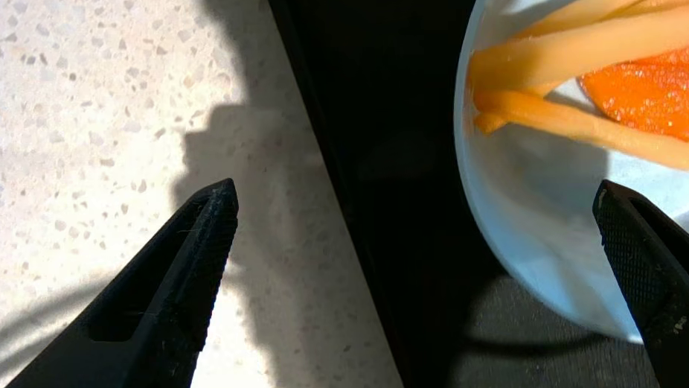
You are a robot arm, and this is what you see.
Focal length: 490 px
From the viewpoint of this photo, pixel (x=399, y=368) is 182 millimeters away.
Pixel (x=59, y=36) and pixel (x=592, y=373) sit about 226 millimeters from each other.
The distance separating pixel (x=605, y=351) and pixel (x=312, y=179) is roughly 131 millimeters.
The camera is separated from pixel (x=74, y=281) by 190 millimeters.
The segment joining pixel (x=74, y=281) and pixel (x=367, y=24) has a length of 145 millimeters.
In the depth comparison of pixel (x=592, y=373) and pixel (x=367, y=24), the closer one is pixel (x=367, y=24).
